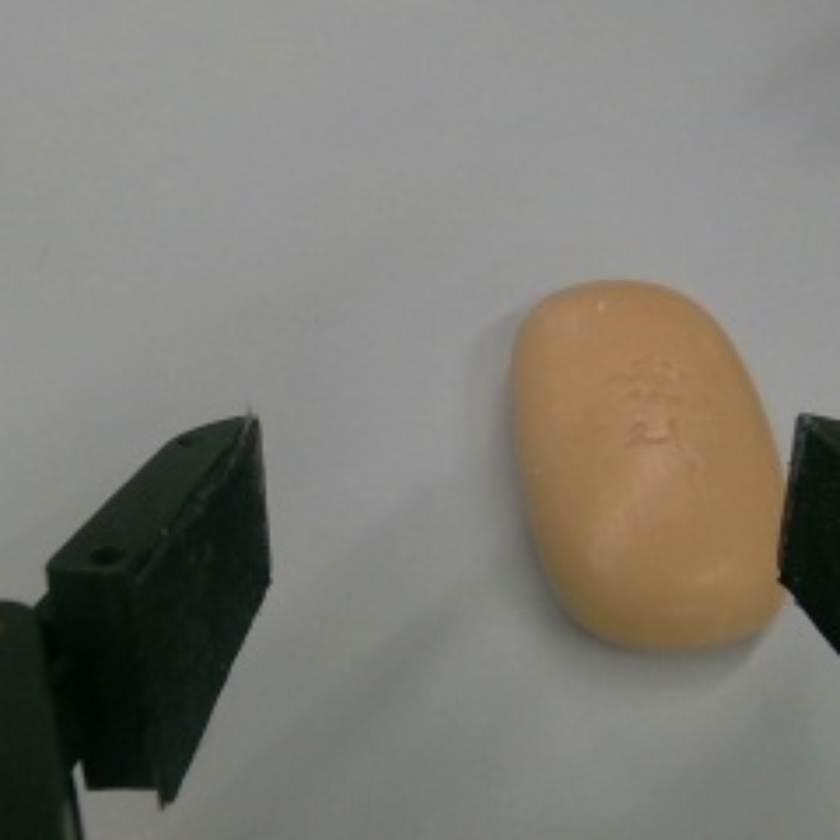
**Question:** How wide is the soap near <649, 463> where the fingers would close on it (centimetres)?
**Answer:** Around 5.6 cm across.

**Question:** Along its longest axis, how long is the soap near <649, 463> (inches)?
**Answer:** 3.4 in.

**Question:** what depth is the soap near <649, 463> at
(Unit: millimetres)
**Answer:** The depth is 158 mm.

